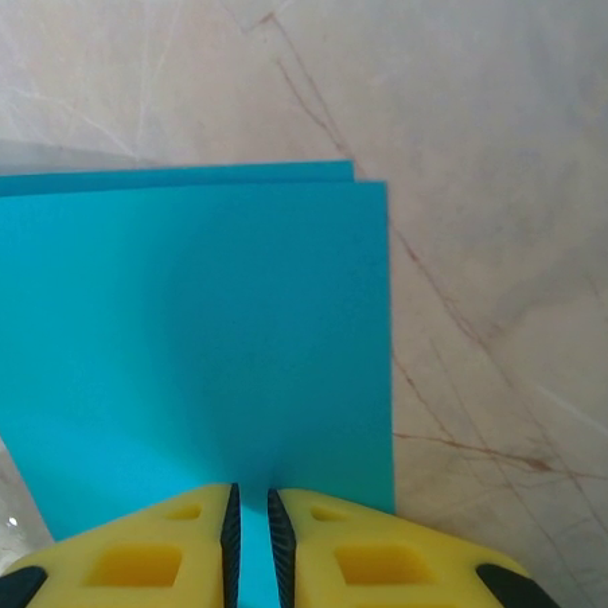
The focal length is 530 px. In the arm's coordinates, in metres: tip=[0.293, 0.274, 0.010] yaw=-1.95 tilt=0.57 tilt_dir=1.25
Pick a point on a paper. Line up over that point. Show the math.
Paper: pixel (176, 323)
Where the gripper would land: (261, 507)
Gap right in the image ≈ -0.014 m
Gap up in the image ≈ 0.034 m
Image right, in the arm's axes = (cos(yaw), sin(yaw)) = (cos(-1.95), sin(-1.95)) = (-0.370, -0.929)
Image up, in the arm's axes = (-sin(yaw), cos(yaw)) = (0.929, -0.370)
Move = gap right * image right + gap up * image up = -0.014 * (-0.370, -0.929) + 0.034 * (0.929, -0.370) = (0.037, 0.000) m
Target = tip + move = (0.293, 0.274) + (0.037, 0.000) = (0.330, 0.274) m
Length of the move = sqrt(0.037^2 + 0.000^2) = 0.037 m
Lined up already (within 0.02 m)? 0.037 >= 0.02, so no
